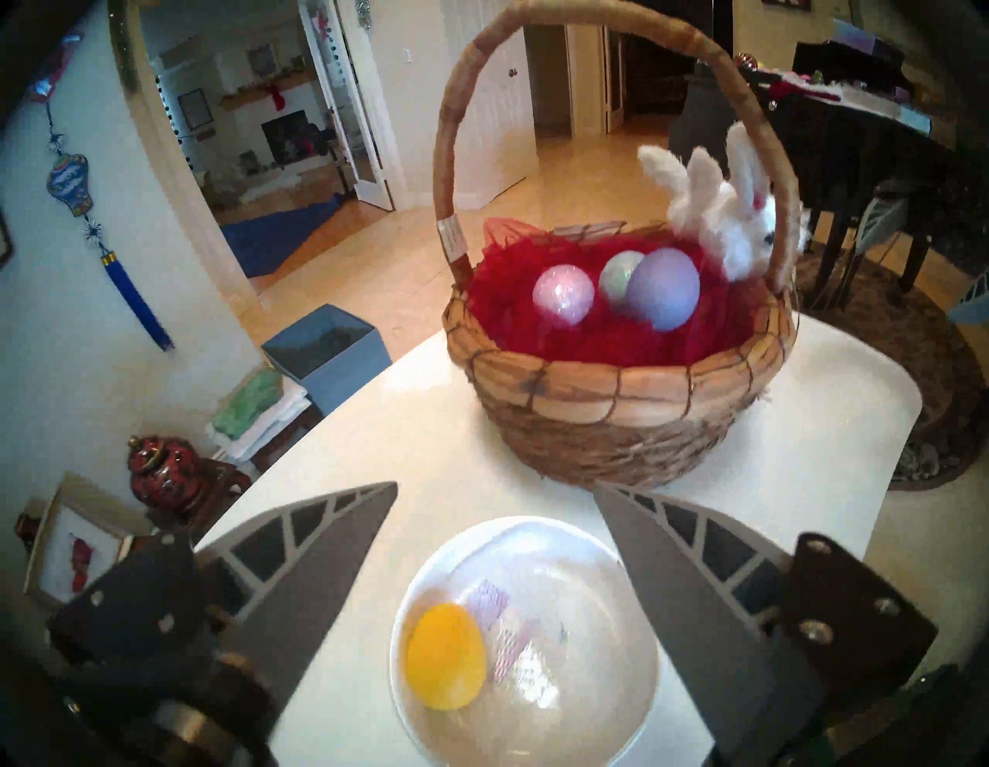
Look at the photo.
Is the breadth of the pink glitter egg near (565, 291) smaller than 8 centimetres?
yes
